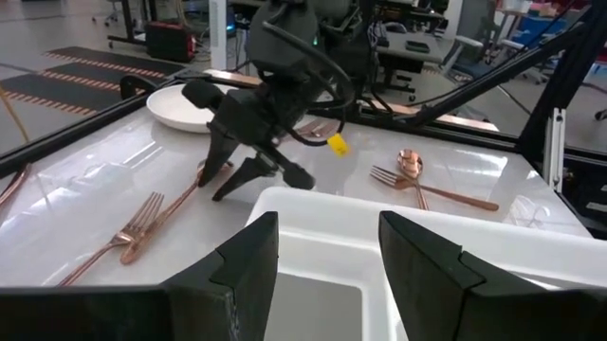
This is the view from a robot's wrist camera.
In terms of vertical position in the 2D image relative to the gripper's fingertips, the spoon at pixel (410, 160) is further up.
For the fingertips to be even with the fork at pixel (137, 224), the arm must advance 19.2 cm.
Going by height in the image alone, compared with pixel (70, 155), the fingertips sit lower.
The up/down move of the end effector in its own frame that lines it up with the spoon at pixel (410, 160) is 9.4 cm down.
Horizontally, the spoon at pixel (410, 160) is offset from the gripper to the right.
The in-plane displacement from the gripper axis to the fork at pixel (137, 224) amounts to 19.1 cm to the left and 10.7 cm down.
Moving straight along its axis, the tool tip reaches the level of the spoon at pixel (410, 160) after 37.6 cm.
